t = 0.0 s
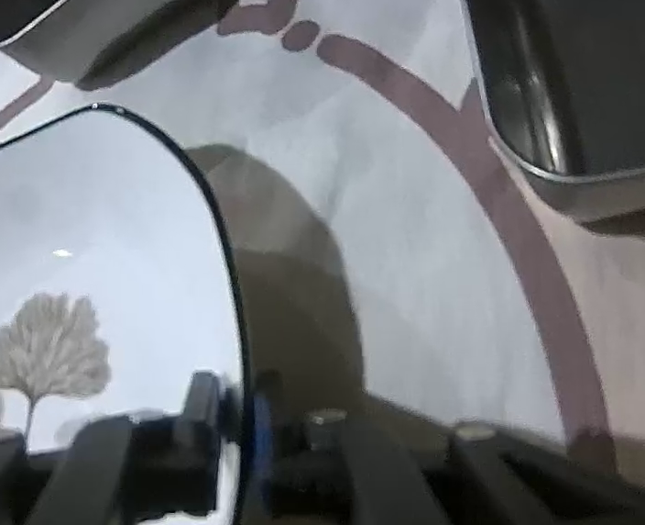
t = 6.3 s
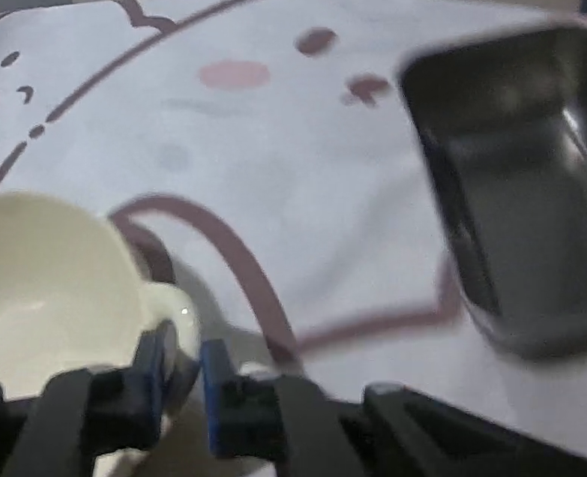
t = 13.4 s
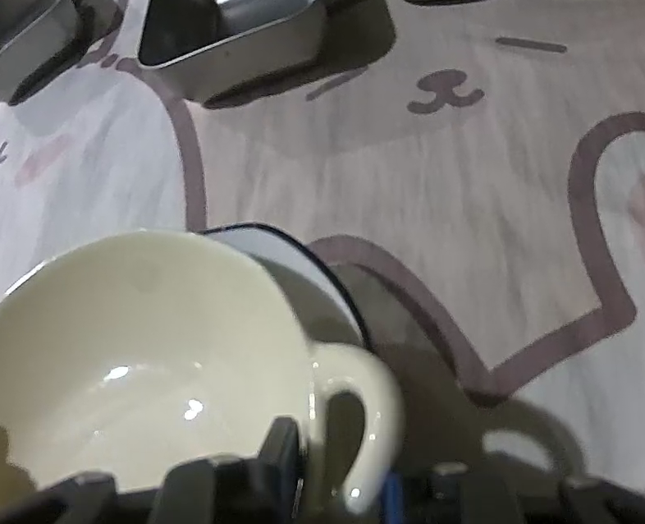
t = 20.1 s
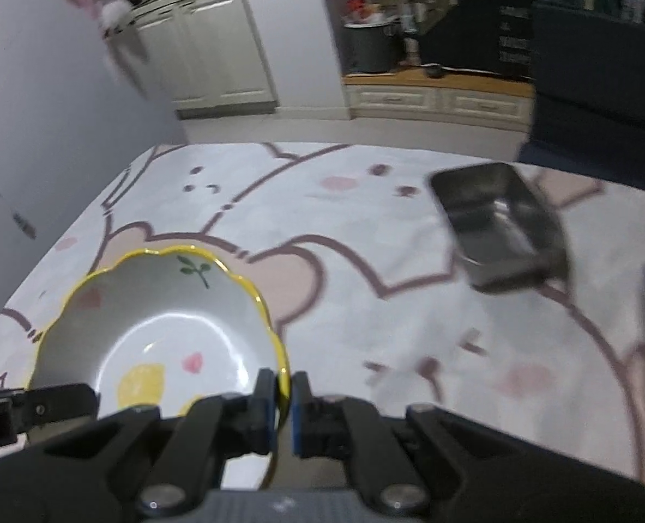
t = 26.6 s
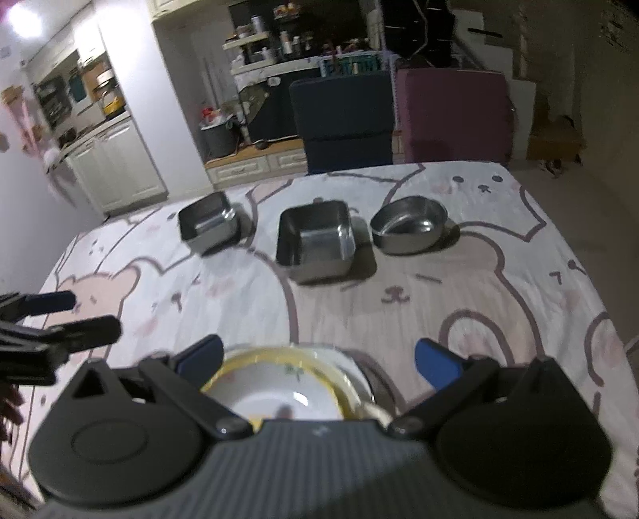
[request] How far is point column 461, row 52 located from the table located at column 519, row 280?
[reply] 192.3 cm.
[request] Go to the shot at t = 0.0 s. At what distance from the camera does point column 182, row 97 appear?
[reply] 24.0 cm.
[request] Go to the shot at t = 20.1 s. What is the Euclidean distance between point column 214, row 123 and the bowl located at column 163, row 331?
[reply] 260.2 cm.
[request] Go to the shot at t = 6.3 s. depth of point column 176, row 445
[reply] 20.7 cm.
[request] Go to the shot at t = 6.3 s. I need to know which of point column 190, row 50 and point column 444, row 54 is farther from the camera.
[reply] Point column 190, row 50.
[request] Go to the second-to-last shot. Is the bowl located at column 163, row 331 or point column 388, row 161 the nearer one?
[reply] The bowl located at column 163, row 331.
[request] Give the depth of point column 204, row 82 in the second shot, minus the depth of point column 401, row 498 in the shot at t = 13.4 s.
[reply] 23.5 cm.
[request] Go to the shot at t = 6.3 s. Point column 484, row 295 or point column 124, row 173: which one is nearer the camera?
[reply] Point column 484, row 295.
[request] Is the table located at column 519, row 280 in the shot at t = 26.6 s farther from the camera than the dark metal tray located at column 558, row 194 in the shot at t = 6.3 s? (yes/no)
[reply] Yes.
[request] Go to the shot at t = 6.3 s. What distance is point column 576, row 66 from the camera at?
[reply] 22.9 cm.
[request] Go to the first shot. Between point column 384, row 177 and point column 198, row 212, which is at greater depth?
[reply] Point column 384, row 177.
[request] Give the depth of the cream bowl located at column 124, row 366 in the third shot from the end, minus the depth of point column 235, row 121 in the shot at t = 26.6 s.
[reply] -183.0 cm.
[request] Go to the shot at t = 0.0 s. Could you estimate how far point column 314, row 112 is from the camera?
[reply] 21.6 cm.
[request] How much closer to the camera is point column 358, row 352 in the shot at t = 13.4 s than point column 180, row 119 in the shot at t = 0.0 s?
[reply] 9.5 cm.
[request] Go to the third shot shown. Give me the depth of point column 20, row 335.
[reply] 21.1 cm.
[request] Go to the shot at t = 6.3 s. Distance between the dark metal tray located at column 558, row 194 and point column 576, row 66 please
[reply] 6.1 cm.
